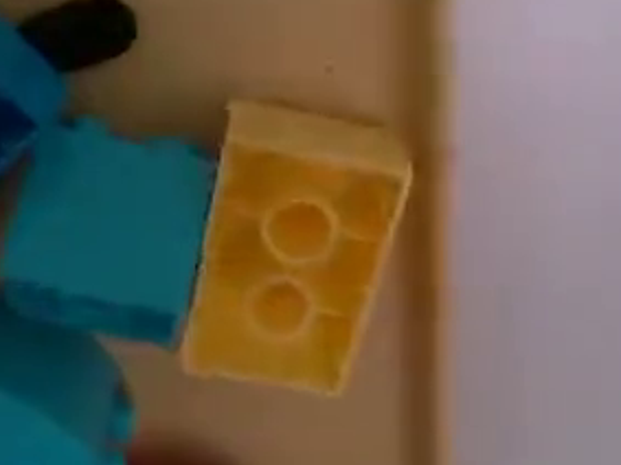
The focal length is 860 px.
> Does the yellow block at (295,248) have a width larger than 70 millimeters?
No
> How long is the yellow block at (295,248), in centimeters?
About 5.0 centimeters
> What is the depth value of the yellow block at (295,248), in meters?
About 0.151 meters
